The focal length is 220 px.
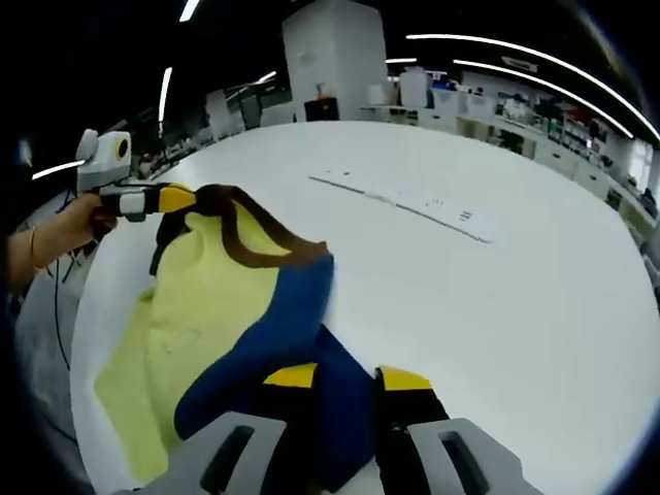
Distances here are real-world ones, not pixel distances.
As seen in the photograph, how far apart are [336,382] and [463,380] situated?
7.6 centimetres

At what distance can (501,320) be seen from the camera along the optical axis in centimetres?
12.6

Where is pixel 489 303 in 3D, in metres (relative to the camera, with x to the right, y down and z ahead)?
(0.113, 0.029, 0.139)

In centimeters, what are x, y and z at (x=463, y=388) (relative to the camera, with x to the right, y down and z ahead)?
(7.2, 7.2, 10.0)

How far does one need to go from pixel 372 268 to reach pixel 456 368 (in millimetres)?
102

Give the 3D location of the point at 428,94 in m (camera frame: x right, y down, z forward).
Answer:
(0.844, -1.679, 1.524)

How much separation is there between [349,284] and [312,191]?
0.611 feet

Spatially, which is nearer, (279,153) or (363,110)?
(279,153)

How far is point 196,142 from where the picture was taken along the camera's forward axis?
3836 mm

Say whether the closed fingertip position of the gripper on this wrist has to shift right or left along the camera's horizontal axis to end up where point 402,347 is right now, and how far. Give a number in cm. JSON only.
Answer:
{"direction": "right", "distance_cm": 2.7}

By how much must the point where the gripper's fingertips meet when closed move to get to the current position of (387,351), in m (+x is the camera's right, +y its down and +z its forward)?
(0.017, -0.003, -0.001)

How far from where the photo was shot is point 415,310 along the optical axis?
14.5 cm

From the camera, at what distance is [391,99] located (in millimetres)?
1824

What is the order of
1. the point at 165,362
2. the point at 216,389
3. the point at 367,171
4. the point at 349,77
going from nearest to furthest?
the point at 216,389 → the point at 165,362 → the point at 367,171 → the point at 349,77

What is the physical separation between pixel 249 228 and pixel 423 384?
0.195m

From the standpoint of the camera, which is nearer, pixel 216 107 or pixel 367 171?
pixel 367 171

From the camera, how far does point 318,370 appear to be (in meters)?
0.097

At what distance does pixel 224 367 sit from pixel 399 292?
5.05 inches

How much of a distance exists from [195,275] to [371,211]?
7.86 inches

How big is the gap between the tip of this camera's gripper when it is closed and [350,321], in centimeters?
2.6

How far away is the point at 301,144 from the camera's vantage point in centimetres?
57.0

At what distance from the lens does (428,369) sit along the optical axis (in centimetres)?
11.3

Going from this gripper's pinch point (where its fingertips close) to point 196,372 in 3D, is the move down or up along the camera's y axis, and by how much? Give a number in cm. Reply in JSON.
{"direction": "down", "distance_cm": 1.9}

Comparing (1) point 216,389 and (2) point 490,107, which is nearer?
(1) point 216,389

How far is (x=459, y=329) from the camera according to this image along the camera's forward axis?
12.9 centimetres

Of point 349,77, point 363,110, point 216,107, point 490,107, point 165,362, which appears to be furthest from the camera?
point 216,107

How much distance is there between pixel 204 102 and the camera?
11.349ft
